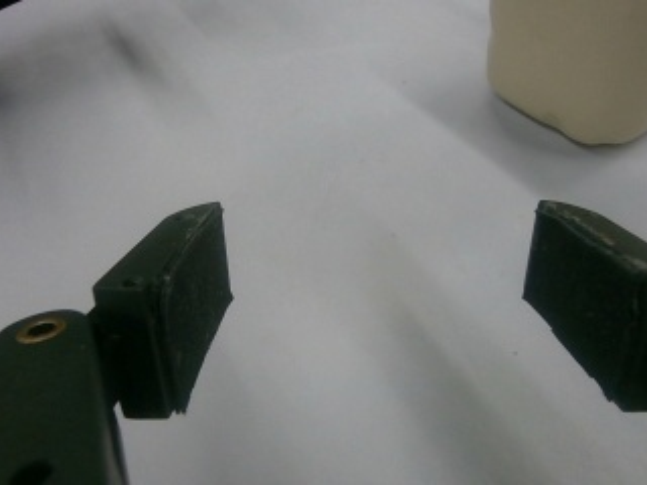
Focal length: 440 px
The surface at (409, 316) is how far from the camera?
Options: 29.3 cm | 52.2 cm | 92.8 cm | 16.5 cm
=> 16.5 cm
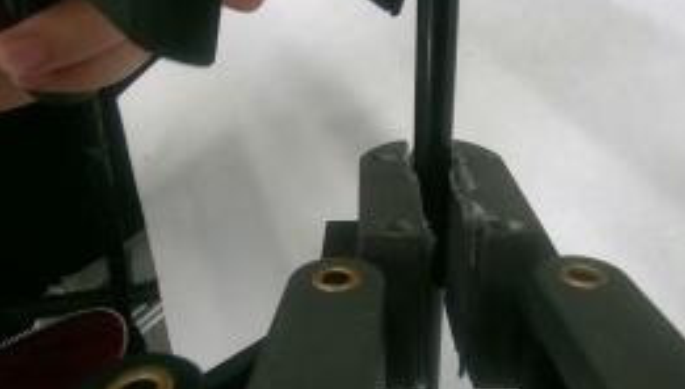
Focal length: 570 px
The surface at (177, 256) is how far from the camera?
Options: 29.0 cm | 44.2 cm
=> 29.0 cm
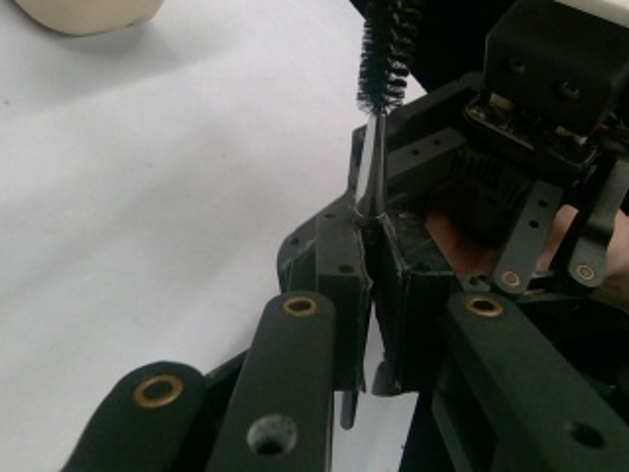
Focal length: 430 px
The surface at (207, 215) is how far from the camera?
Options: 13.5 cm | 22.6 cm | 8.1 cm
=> 22.6 cm
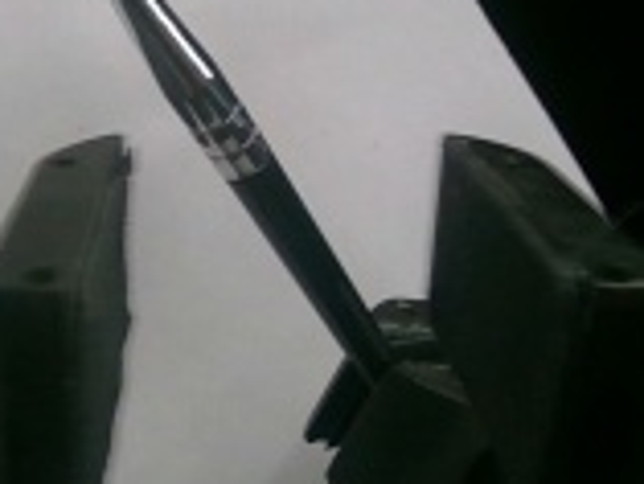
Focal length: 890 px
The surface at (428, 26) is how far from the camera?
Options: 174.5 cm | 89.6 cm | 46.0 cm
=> 46.0 cm
